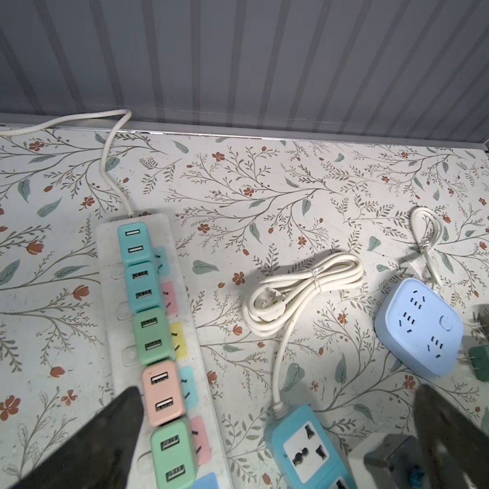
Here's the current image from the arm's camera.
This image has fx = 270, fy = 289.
Suppose the long white power strip @ [190, 321] stays put and the gripper edges right from the camera's view. Does the gap between them shrink?
Answer:
no
Which would a vertical shutter slit moving right-to-left across the frame expose last, the light-blue cube socket @ [419, 326] or the long white power strip @ [190, 321]?
Answer:
the long white power strip
